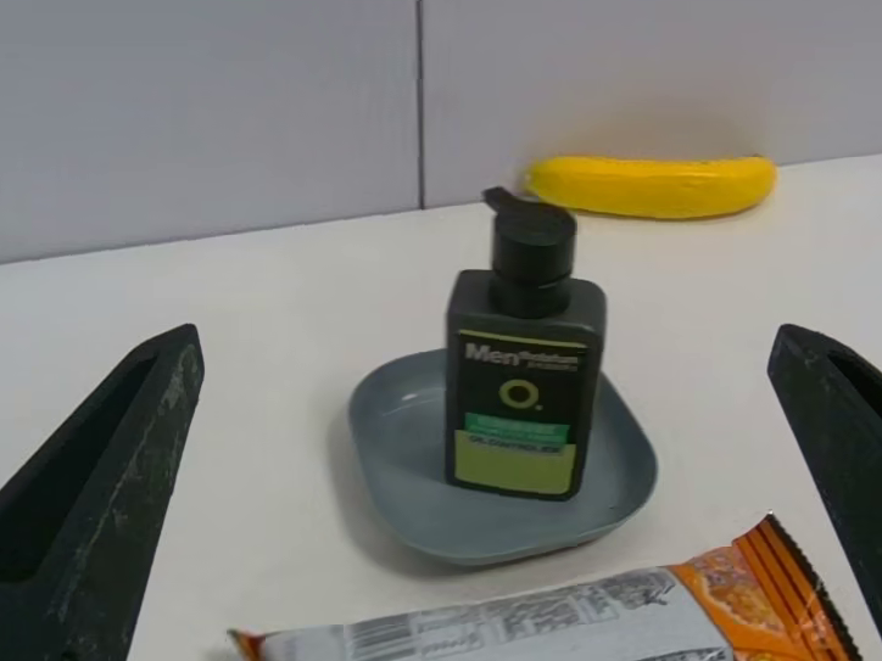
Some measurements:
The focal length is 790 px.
- Determine whether the black Mentholatum face-wash bottle is narrower than 4 inches.
- Yes.
- How much jaw opening does the bottle label require?
- 2.1 inches.
- How far from the camera would you say the bottle label is?
- 12.4 inches.
- The black Mentholatum face-wash bottle @ (526,314) is how far from the bottle label @ (522,371)?
- 1.0 inches.
